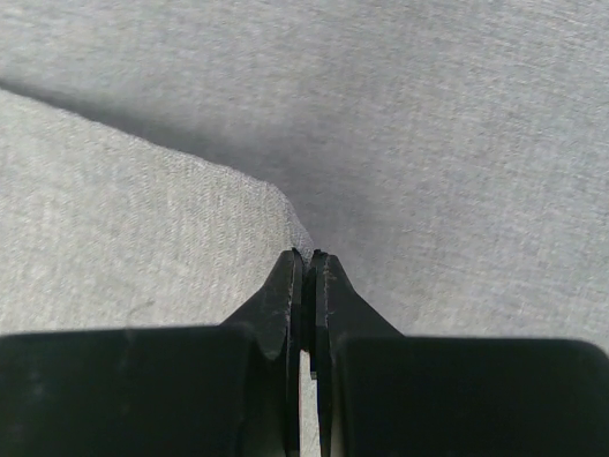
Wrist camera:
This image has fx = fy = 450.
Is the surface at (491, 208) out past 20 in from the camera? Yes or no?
no
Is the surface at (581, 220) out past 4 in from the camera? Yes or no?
yes
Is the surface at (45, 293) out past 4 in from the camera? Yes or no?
yes
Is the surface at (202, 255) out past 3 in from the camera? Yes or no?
yes
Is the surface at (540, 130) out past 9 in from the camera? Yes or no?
no
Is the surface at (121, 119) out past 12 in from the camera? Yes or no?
no
